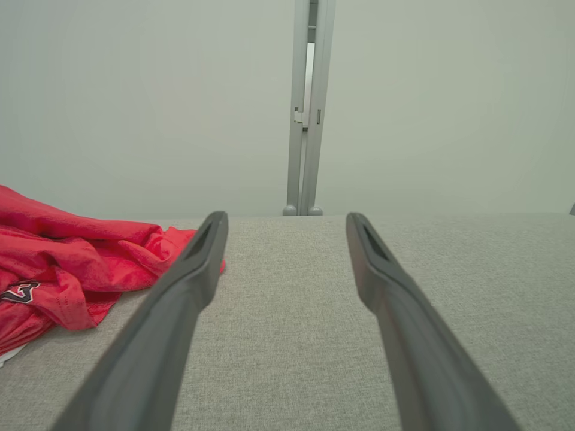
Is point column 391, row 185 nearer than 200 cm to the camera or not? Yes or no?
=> yes
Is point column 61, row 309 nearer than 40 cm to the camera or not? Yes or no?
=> yes
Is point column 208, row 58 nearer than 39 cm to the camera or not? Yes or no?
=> no
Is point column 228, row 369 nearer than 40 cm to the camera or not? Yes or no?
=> yes
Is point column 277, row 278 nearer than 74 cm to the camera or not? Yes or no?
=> yes
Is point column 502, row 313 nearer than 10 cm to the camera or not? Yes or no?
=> no
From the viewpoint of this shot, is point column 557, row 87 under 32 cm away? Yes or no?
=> no
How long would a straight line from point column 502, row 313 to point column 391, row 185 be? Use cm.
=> 56.6 cm
